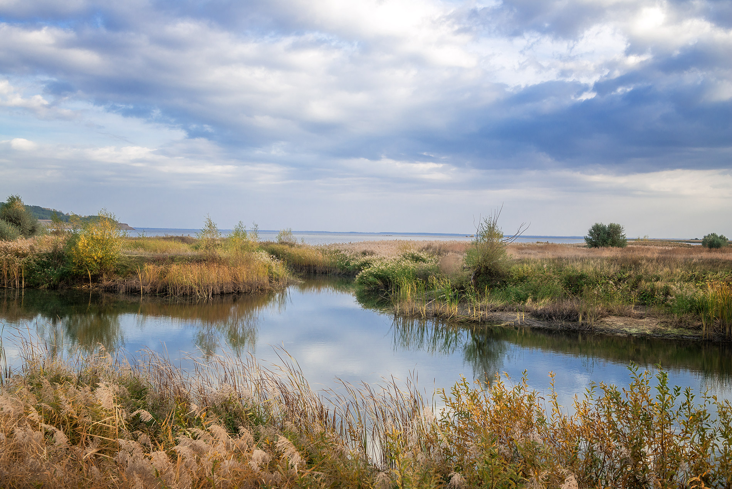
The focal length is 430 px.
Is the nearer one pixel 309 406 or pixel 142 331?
pixel 309 406

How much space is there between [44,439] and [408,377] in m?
5.05

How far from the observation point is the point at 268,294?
17672mm

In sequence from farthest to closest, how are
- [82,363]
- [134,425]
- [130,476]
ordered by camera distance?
[82,363] > [134,425] > [130,476]

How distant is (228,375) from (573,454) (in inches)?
203

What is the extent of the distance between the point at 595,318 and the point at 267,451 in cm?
1052

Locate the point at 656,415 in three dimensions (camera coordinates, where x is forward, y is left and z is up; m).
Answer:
(3.29, -2.22, -1.30)

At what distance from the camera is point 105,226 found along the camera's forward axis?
17.1 m

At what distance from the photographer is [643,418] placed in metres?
3.32

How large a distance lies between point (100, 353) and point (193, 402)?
8.75ft

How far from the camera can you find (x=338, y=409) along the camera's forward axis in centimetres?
572

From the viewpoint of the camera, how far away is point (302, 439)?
154 inches

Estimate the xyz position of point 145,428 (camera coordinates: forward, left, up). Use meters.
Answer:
(4.34, 2.22, -1.85)

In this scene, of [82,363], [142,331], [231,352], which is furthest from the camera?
[142,331]

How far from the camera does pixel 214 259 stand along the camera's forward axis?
18.2 metres

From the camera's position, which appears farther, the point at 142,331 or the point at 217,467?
the point at 142,331

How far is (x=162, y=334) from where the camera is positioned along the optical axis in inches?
400

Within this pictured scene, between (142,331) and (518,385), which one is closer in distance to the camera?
(518,385)

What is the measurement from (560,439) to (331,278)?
21852 mm

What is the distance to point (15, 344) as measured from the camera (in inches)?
326

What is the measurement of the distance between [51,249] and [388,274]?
1419 centimetres

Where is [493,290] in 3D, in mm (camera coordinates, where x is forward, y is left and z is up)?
(15031, -4447, -1590)

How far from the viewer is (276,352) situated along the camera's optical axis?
8.82 metres
